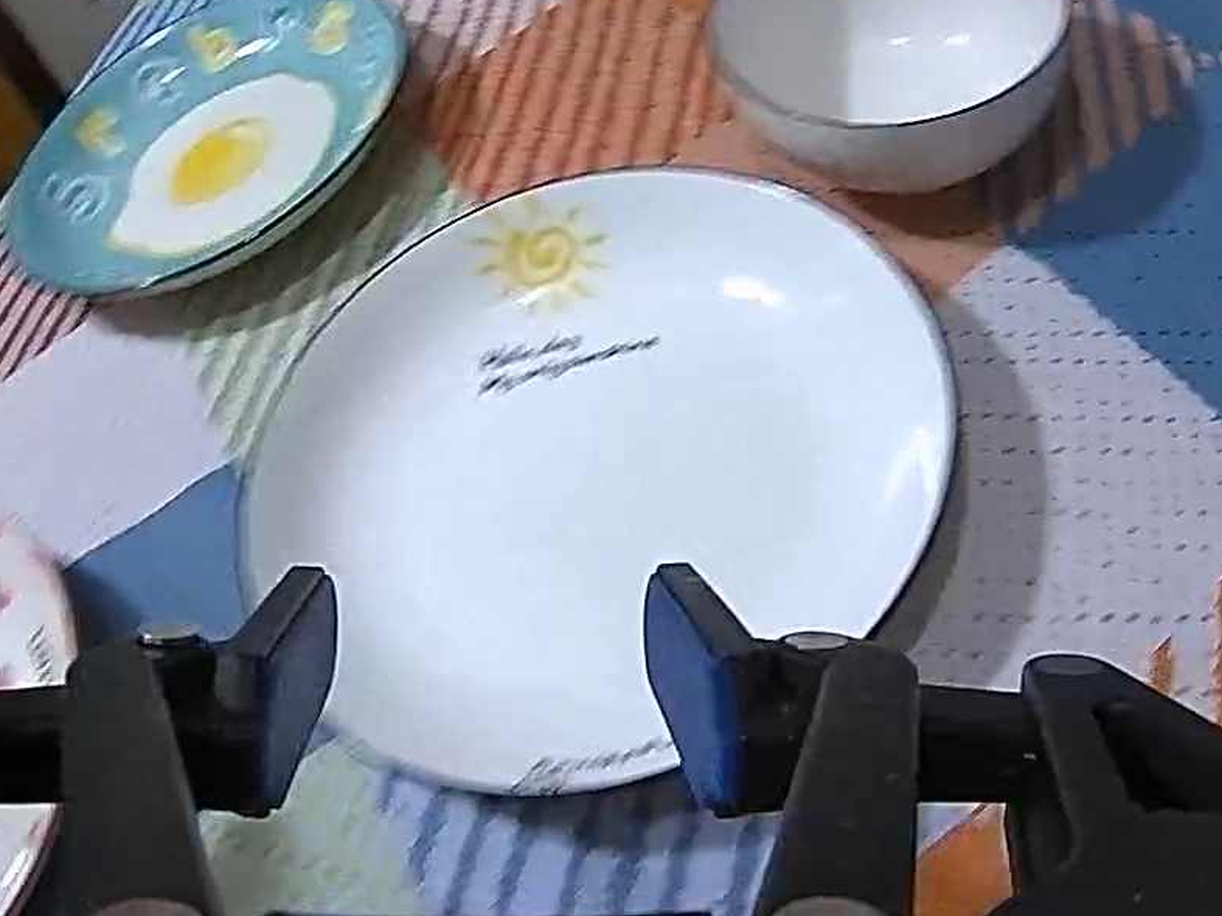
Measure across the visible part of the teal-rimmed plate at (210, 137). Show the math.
Actual size ≈ 19.1 cm
Opposite edges: (25, 271), (390, 11)
Size in the image = sqrt((390 - 25)^2 + (271 - 11)^2) = 448 px
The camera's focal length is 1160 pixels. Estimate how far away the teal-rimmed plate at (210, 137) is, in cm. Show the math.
Depth = focal length * actual size / size in the image = 1160 * 19.1 / 448 = 49.5 cm
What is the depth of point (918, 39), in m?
0.368
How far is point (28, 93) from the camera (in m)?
0.761
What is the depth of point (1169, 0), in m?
0.367
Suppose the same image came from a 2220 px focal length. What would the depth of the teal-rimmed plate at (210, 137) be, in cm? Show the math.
Depth = focal length * actual size / size in the image = 2220 * 19.1 / 448 = 94.6 cm
